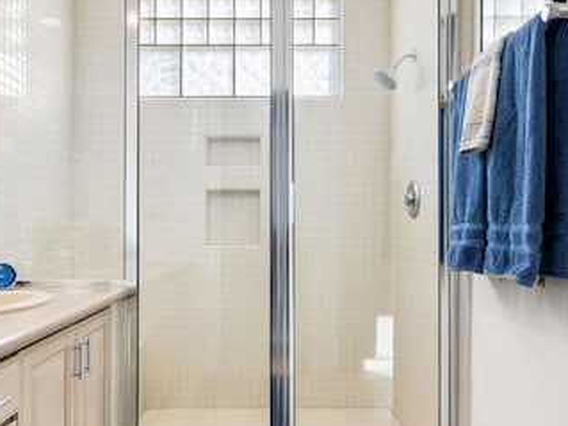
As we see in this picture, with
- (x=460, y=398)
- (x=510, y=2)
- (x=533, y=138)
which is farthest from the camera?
(x=460, y=398)

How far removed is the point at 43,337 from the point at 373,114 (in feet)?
5.83

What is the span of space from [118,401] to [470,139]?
1.62 metres

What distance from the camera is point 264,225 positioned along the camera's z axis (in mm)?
2673

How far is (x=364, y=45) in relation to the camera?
259 cm

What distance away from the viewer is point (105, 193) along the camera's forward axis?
2317 millimetres

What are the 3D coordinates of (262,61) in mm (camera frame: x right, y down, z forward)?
(-107, -713, 2597)

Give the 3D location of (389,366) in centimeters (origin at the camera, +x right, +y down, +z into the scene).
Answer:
(49, 73, 257)

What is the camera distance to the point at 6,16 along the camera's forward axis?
2.28 metres

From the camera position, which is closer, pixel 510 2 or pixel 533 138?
pixel 533 138

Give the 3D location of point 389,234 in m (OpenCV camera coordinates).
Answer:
(0.48, 0.10, 2.56)

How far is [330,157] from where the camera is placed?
2497mm

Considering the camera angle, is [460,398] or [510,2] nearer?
[510,2]

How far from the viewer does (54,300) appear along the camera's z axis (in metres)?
1.84

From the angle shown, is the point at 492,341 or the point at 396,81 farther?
the point at 396,81

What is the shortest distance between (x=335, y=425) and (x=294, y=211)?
962 millimetres

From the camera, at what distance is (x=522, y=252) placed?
1382 mm

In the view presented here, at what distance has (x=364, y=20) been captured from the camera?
2.56 metres

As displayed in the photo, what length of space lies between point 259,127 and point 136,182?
0.70m

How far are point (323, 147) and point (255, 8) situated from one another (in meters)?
0.75

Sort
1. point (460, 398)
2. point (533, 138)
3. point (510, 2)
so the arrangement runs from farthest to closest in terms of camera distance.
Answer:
point (460, 398)
point (510, 2)
point (533, 138)

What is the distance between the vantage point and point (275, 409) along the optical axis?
2.28 meters

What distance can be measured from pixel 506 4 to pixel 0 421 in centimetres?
181
